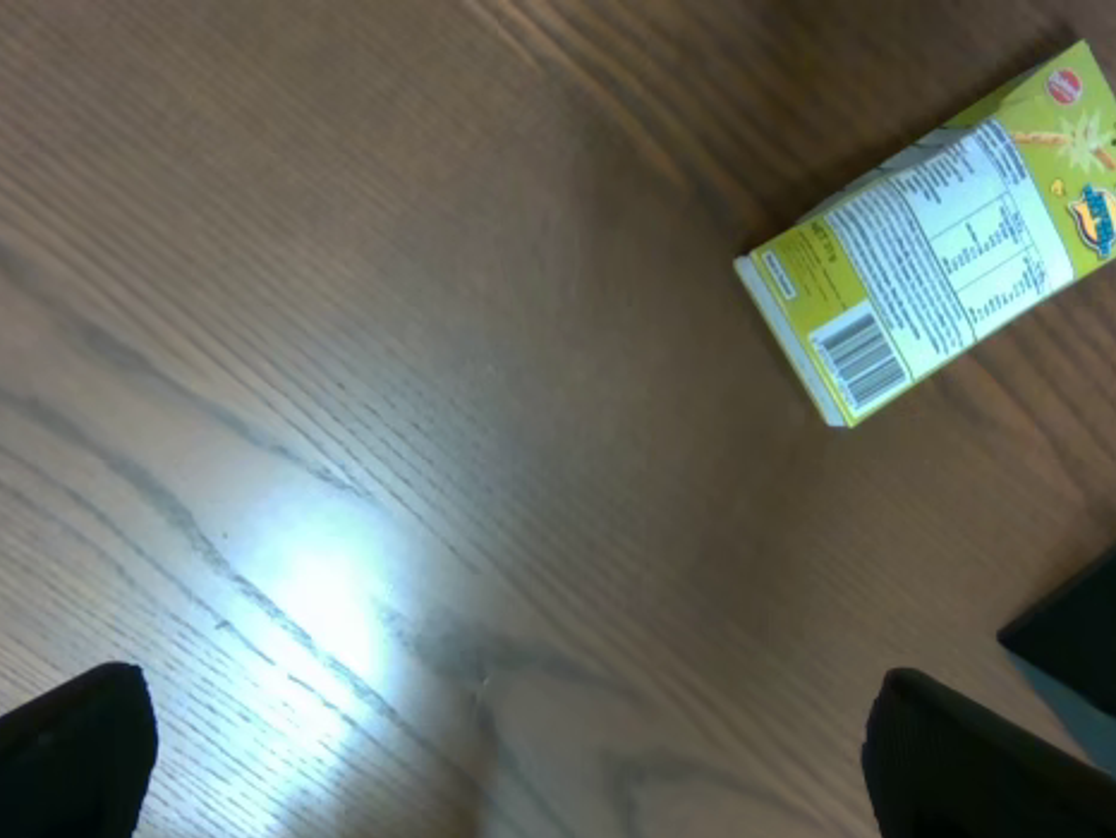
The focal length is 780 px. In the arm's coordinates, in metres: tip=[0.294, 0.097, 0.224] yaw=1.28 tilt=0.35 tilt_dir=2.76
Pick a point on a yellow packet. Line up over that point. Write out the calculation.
Yellow packet: pixel (1016, 199)
Spot straight below the gripper: (483, 450)
Error right in the picture ≈ 0.196 m
Error up in the picture ≈ 0.101 m
Picture right, in the arm's axes = (cos(yaw), sin(yaw)) = (cos(1.28), sin(1.28)) = (0.287, 0.958)
Picture up, in the arm's axes = (-sin(yaw), cos(yaw)) = (-0.958, 0.287)
Move = error right * picture right + error up * picture up = 0.196 * (0.287, 0.958) + 0.101 * (-0.958, 0.287) = (-0.041, 0.217) m
Target = tip + move = (0.294, 0.097) + (-0.041, 0.217) = (0.253, 0.314) m
Length of the move = sqrt((-0.041)^2 + 0.217^2) = 0.221 m
Lined up before moving (within 0.02 m)? 0.221 >= 0.02, so no
